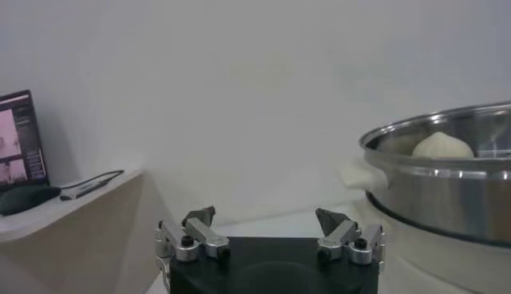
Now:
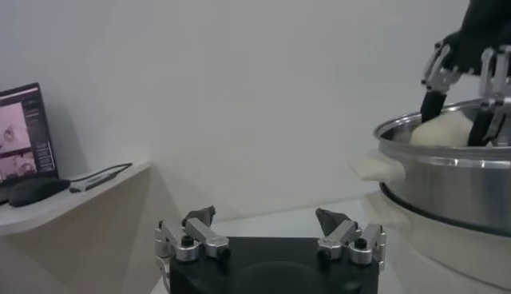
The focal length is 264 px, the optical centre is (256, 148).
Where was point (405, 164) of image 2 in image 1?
[387, 173]
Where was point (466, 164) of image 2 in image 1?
[445, 175]
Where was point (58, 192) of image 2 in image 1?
[48, 199]
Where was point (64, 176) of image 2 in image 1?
[55, 183]
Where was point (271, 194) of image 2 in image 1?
[263, 200]
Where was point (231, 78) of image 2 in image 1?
[224, 85]
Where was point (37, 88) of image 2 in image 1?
[28, 95]
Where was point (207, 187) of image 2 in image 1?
[199, 193]
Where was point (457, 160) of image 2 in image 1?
[437, 171]
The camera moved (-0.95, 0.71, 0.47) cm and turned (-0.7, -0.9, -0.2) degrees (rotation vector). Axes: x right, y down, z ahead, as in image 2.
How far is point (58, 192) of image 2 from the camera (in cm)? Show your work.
In image 1: (48, 199)
Lens distortion: small
With the camera's turn undone = (48, 199) rotated by (0.7, 0.9, 0.2) degrees = (55, 194)
Disparity in x = 55 - 58 = -3 px, too small to triangulate
Depth ~ 53.0 cm
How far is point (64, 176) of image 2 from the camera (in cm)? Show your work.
In image 1: (55, 183)
Lens distortion: small
With the camera's turn undone = (55, 183) rotated by (0.7, 0.9, 0.2) degrees = (62, 179)
Disparity in y = 179 - 176 = 3 px, too small to triangulate
Depth ~ 77.3 cm
